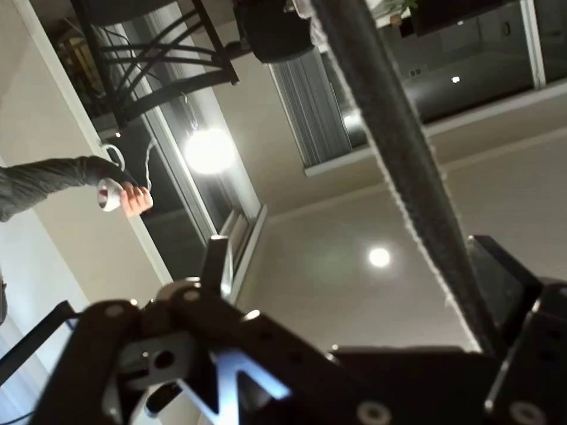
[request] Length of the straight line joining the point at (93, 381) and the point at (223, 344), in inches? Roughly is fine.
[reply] It comes to 1in.
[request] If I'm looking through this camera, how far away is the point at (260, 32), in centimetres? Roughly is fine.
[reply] The camera is 286cm from the point at (260, 32).
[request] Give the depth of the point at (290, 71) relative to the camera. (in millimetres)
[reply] Estimated at 3950mm.
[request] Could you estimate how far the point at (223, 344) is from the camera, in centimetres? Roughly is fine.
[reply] I'd estimate 9cm.
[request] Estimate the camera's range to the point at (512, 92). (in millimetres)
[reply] About 4137mm from the camera.
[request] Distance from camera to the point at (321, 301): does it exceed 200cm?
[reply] Yep
